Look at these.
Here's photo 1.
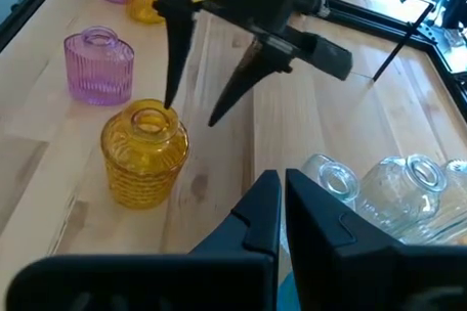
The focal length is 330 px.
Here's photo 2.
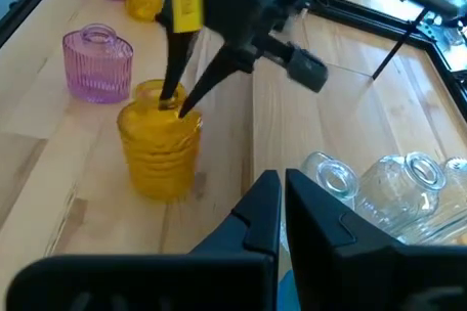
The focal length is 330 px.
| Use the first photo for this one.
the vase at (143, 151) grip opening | 6.8 cm |
